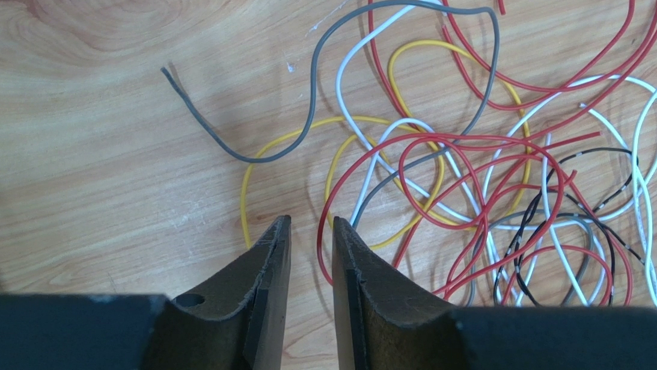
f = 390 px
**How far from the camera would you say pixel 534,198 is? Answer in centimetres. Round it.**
Its depth is about 19cm.

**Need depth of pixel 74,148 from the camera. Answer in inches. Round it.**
Estimated at 6in.

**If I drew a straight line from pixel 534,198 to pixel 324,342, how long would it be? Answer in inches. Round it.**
Around 5in, point to point.

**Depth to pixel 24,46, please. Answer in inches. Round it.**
6in or so.

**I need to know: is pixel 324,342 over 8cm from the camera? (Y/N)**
Y

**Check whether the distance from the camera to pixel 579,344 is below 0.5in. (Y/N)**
N

